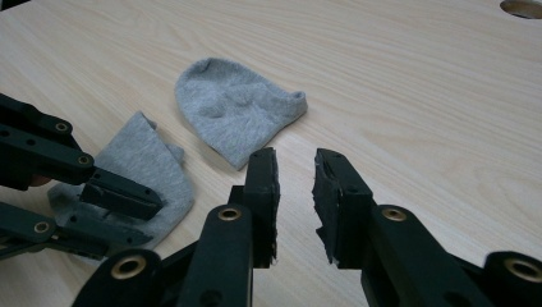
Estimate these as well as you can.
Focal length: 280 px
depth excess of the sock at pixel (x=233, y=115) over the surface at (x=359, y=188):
14.6 centimetres
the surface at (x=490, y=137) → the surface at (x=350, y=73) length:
11.9 centimetres
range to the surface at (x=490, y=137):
20.0 centimetres
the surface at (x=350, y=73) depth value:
25.4 centimetres
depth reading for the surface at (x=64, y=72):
28.0 centimetres
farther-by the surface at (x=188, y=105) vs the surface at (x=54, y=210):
4.5 centimetres
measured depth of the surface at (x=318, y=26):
30.9 centimetres
